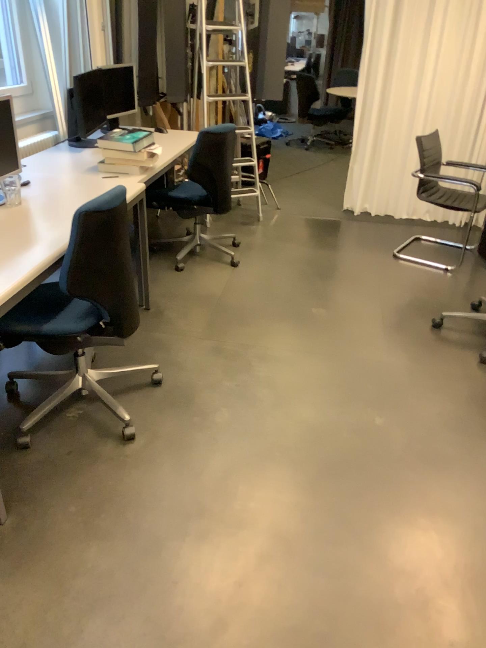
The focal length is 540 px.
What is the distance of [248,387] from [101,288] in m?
0.87

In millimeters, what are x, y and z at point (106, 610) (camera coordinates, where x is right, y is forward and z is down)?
(-382, 1509, 825)

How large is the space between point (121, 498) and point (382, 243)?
3.11 meters

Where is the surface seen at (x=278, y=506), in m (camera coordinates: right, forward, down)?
(0.13, 1.85, 0.66)

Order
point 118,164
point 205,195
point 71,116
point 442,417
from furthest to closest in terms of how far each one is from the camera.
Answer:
point 71,116
point 205,195
point 118,164
point 442,417

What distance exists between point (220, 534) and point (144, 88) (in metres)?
3.55

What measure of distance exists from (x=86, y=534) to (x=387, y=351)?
1.74 metres

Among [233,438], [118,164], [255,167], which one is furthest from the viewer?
[255,167]

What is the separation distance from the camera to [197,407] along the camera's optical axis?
233cm

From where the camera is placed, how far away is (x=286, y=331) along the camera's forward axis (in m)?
2.96

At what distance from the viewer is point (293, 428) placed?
2236 mm

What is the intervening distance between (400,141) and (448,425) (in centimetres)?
305

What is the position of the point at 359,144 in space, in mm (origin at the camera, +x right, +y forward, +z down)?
(1018, 4645, -1497)

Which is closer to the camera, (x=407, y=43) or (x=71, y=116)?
(x=71, y=116)

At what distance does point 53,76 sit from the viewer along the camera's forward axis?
163 inches

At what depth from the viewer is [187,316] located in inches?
121

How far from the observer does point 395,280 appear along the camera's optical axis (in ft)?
11.9

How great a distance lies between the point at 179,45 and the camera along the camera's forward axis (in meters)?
4.09

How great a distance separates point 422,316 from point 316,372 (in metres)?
0.94

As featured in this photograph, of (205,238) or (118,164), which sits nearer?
(118,164)

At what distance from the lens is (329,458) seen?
208 centimetres

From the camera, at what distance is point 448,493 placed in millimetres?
1938
